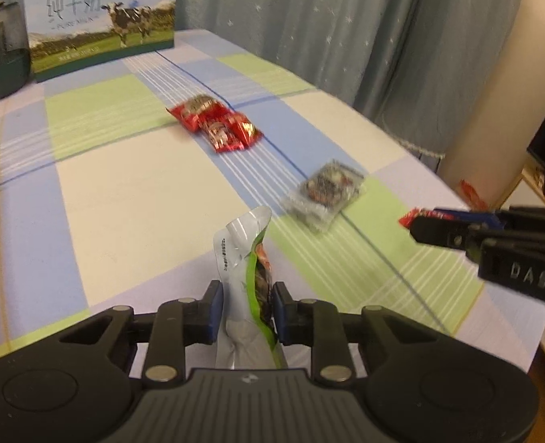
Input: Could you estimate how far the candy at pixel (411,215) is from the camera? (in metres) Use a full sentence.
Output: The z-distance from the camera to the candy at pixel (411,215) is 0.192 metres.
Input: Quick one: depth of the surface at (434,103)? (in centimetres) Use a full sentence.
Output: Looking through the camera, the surface at (434,103) is about 102.2 centimetres away.
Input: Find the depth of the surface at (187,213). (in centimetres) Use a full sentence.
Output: Along the camera's viewing axis, the surface at (187,213) is 23.6 centimetres out.
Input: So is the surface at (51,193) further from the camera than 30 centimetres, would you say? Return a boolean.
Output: false
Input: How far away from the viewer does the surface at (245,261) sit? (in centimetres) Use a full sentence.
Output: The distance between the lens and the surface at (245,261) is 14.5 centimetres.
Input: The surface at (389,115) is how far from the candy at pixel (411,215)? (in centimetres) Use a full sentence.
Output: distance from the candy at pixel (411,215) to the surface at (389,115) is roughly 122.8 centimetres
